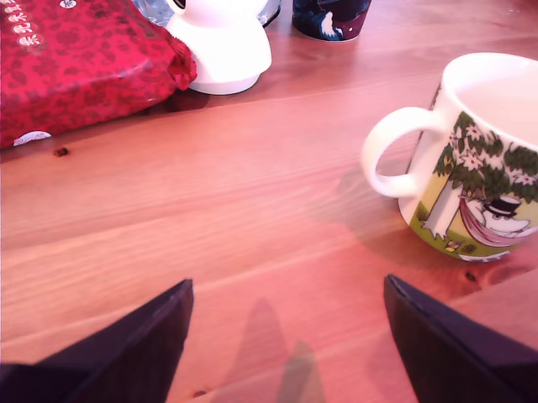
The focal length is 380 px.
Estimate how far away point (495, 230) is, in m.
0.18
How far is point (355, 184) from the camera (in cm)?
23.6
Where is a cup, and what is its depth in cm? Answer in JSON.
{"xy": [466, 193], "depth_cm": 17.3}
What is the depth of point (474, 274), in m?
0.20
